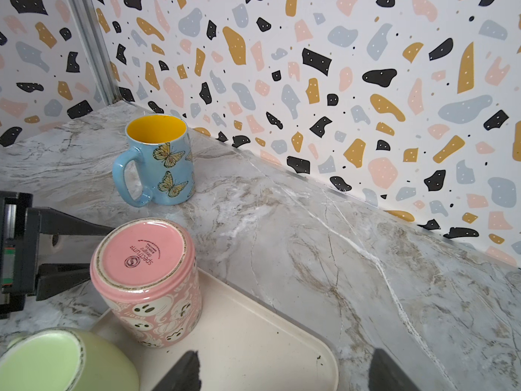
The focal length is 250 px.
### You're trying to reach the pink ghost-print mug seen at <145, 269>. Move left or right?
Left, judging by the image.

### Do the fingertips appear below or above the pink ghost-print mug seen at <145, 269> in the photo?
In the photo, the fingertips are below the pink ghost-print mug seen at <145, 269>.

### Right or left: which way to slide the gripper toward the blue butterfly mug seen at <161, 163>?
For the blue butterfly mug seen at <161, 163>, it's left.

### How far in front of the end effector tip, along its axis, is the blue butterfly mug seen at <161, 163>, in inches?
Around 12.0 inches forward.

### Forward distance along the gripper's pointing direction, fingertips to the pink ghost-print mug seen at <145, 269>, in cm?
12.0 centimeters in the pointing direction.

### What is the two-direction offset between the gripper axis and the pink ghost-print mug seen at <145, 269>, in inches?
The in-plane displacement from the gripper axis to the pink ghost-print mug seen at <145, 269> amounts to 4.8 inches left and 2.0 inches down.

